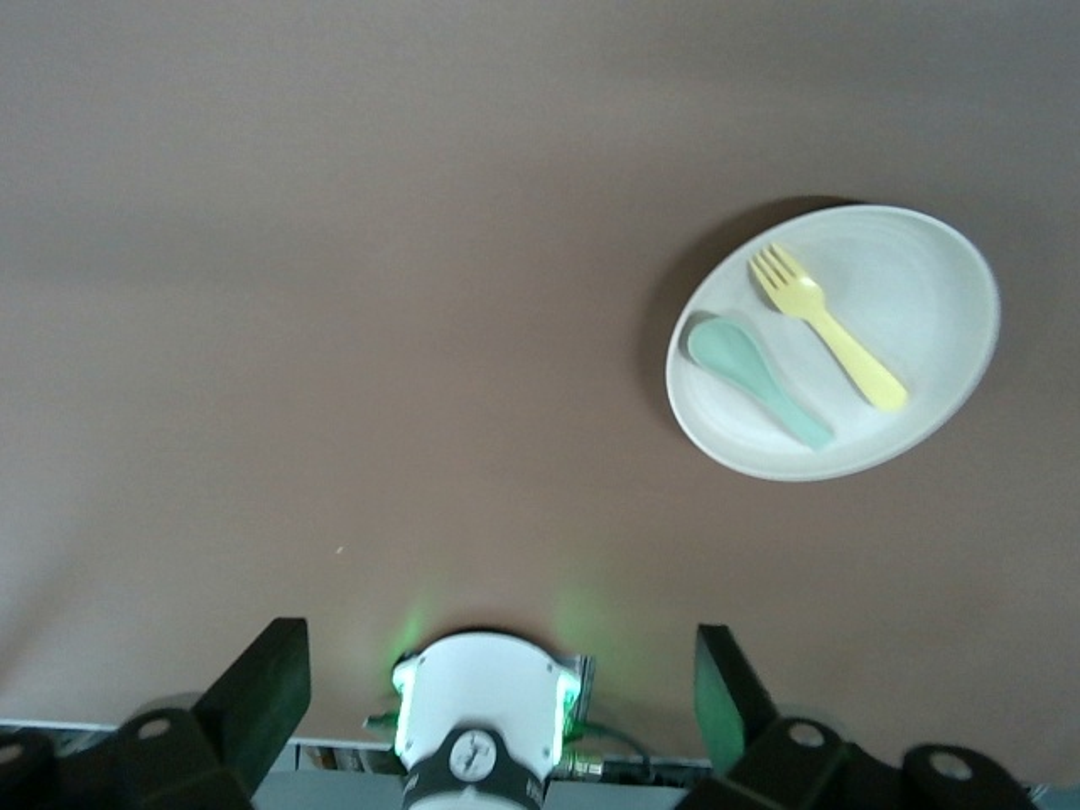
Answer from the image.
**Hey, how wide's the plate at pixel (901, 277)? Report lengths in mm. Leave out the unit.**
204

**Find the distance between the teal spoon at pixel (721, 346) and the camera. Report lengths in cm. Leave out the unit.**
42.2

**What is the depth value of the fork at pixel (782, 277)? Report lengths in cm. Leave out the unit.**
39.7

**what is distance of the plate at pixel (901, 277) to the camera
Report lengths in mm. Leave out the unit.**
398

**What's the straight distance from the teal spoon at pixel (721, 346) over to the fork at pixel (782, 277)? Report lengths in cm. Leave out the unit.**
5.6

